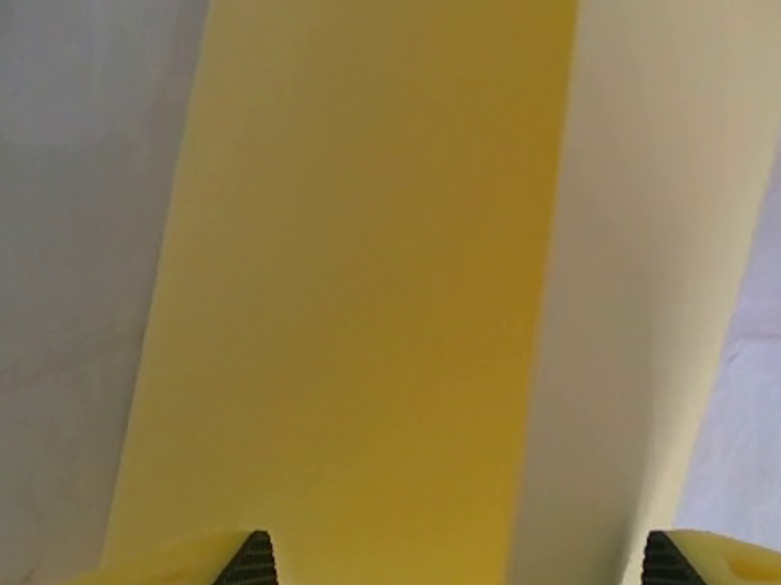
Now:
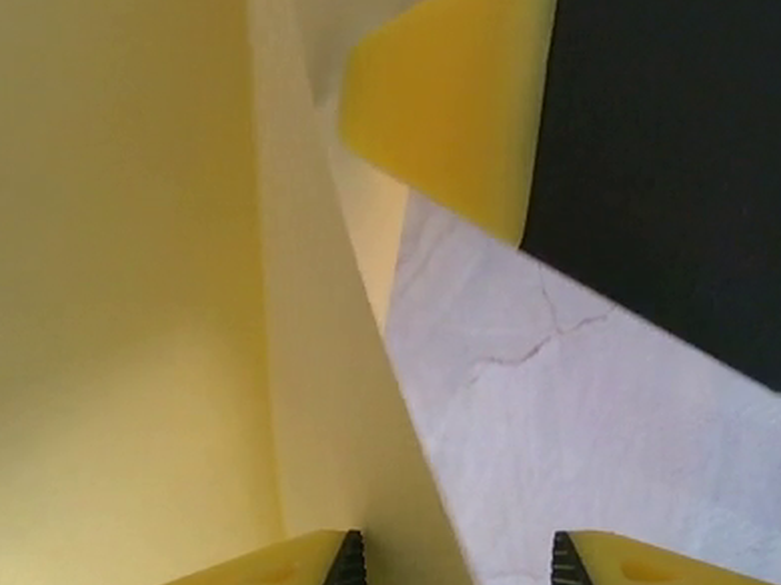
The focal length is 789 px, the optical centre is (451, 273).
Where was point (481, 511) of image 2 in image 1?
[723, 494]
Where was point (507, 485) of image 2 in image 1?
[752, 466]
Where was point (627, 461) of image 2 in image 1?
out of view
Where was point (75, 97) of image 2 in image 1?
[339, 64]
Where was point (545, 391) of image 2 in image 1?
out of view
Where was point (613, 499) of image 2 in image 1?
out of view
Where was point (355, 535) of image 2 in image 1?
on the gripper
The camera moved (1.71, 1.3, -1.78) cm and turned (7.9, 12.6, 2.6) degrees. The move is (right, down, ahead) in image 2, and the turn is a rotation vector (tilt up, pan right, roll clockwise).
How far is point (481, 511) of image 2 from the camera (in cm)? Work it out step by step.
Match in image 1: (723, 494)
Lens distortion: small
With the camera's turn undone = (723, 494) rotated by (-7.9, -12.6, -2.6) degrees = (560, 593)
Parallax in y = 593 - 511 = 82 px
Pixels from centre = 593 - 273 = 320 px
Depth = (focal length · move down - pixels from centre · move ahead) / parallax = (789 · 1.3 - 320 · (-1.78)) / 82 = (1025.7 - (-569.6)) / 82 = 1595.3 / 82 = 19.5 cm
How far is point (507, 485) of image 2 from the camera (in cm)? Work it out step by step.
Match in image 1: (752, 466)
Lens distortion: small
With the camera's turn undone = (752, 466) rotated by (-7.9, -12.6, -2.6) degrees = (584, 561)
Parallax in x = 584 - 507 = 77 px
Pixels from centre = 584 - 451 = 133 px
Depth = (focal length · move right - pixels from centre · move ahead) / parallax = (789 · 1.71 - 133 · (-1.78)) / 77 = (1349.19 - (-236.74)) / 77 = 1585.93 / 77 = 20.6 cm
